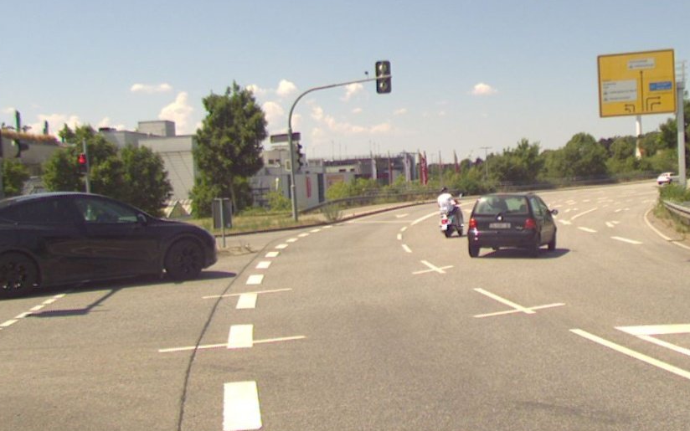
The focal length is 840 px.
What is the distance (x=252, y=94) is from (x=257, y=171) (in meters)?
4.63

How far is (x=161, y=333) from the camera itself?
10.2m

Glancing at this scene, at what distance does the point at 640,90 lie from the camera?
4576 centimetres

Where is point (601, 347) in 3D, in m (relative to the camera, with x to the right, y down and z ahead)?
(2.52, 1.26, 8.03)

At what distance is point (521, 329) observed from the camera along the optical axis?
9339 mm

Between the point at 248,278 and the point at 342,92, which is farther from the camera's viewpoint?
the point at 342,92

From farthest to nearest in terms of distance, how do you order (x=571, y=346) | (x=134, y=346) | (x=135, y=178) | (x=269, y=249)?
1. (x=135, y=178)
2. (x=269, y=249)
3. (x=134, y=346)
4. (x=571, y=346)

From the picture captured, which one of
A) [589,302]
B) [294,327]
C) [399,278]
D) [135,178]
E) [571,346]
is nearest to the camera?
[571,346]

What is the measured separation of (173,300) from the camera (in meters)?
13.5

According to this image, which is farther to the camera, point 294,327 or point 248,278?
point 248,278

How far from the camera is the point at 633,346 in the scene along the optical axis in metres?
7.94

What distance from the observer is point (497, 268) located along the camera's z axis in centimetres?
1772

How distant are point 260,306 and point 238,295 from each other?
1.79 m

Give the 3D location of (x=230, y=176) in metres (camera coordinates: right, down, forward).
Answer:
(-6.70, -2.28, 50.32)

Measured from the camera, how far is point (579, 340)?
8497 mm

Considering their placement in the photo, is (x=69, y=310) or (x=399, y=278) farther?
(x=399, y=278)

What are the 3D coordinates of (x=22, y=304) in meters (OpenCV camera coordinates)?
(-5.10, 1.37, 13.83)

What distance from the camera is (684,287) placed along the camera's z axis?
13215 millimetres

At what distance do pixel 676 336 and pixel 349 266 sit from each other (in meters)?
11.3

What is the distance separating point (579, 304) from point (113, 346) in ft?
20.2

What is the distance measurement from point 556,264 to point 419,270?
320 centimetres

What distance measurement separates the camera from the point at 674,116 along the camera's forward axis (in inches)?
1778

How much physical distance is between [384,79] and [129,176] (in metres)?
32.8
